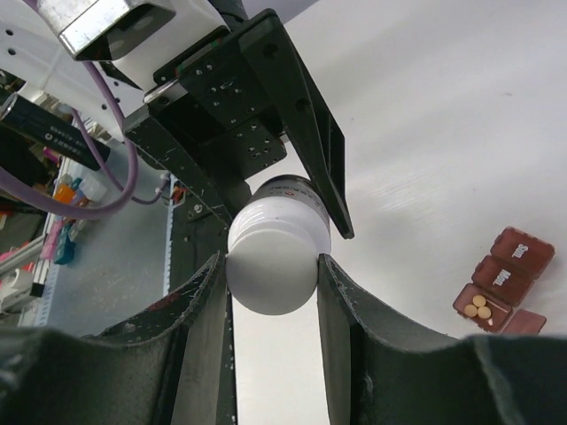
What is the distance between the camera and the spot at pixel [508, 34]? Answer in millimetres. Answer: 387
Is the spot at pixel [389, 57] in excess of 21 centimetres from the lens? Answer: yes
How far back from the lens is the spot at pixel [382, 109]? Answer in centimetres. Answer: 44.5
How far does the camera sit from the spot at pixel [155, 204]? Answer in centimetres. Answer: 64.6
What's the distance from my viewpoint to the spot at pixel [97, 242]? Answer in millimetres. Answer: 705
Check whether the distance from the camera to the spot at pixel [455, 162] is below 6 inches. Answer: no
